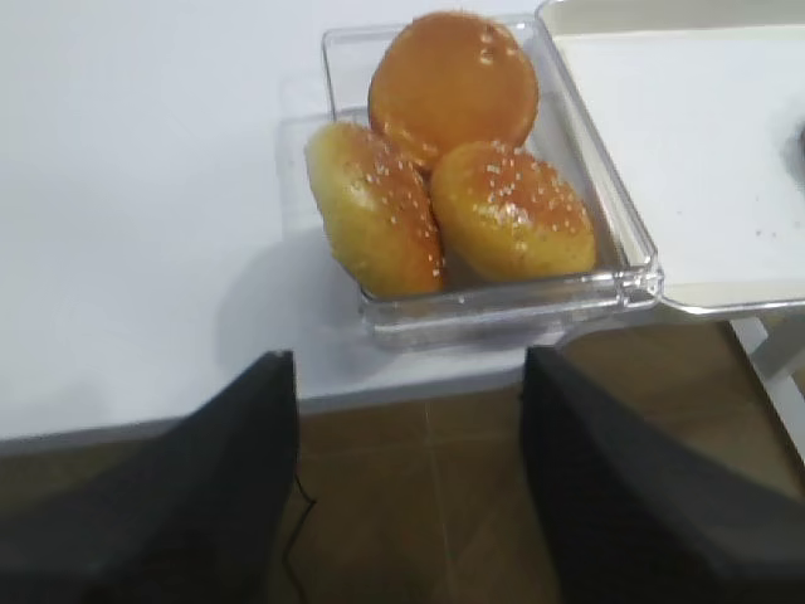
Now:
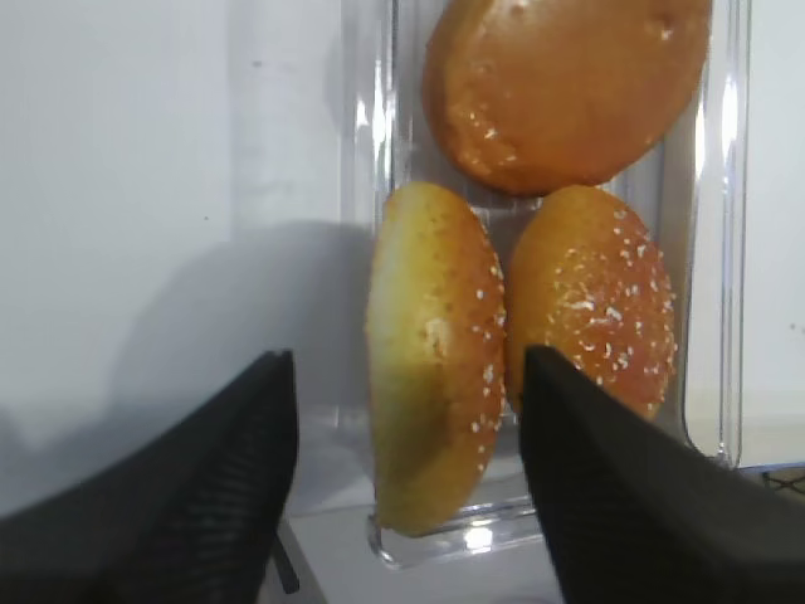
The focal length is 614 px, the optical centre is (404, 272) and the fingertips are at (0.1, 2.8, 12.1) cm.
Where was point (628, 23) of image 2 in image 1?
[466, 59]
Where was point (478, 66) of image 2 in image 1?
[388, 100]
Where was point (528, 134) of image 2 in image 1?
[438, 134]
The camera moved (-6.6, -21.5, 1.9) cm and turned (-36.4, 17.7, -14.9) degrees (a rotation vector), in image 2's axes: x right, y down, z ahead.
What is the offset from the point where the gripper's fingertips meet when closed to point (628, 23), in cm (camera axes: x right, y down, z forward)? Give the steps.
In image 1: (466, 59)
Lens distortion: small
Corrected for the turn = (466, 59) rotated by (36.4, -17.7, 14.9) degrees = (410, -601)
Disparity in y = -601 − 23 = -624 px
Pixels from centre = -601 − 272 = -873 px
Depth = (focal length × move down − pixels from centre × move ahead) ÷ disparity = (614 × (-21.5) − (-873) × 1.9) ÷ (-624) = (-13201 − (-1658.7)) ÷ (-624) = -11542.3 ÷ (-624) = 18.5 cm
Right of the camera = (x − centre x) × depth ÷ focal length = (628 − 404) × 18.5 ÷ 614 = 6.7 cm
Down from the camera = (y − centre y) × depth ÷ focal length = (23 − 272) × 18.5 ÷ 614 = -7.5 cm
Offset = (right, down, depth) − fingertips = (6.7, -7.5, 18.5) − (0.1, 2.8, 12.1) = (6.6, -10.3, 6.4) cm
Between the fingers? no
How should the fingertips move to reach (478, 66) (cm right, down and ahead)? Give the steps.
In image 1: (388, 100)
Lens distortion: small
Corrected for the turn = (388, 100) rotated by (36.4, -17.7, 14.9) degrees = (268, -581)
Disparity in y = -581 − 66 = -647 px
Pixels from centre = -581 − 272 = -853 px
Depth = (focal length × move down − pixels from centre × move ahead) ÷ disparity = (614 × (-21.5) − (-853) × 1.9) ÷ (-647) = (-13201 − (-1620.7)) ÷ (-647) = -11580.3 ÷ (-647) = 17.9 cm
Right of the camera = (x − centre x) × depth ÷ focal length = (478 − 404) × 17.9 ÷ 614 = 2.2 cm
Down from the camera = (y − centre y) × depth ÷ focal length = (66 − 272) × 17.9 ÷ 614 = -6.0 cm
Offset = (right, down, depth) − fingertips = (2.2, -6.0, 17.9) − (0.1, 2.8, 12.1) = (2.1, -8.8, 5.8) cm
Between the fingers? no
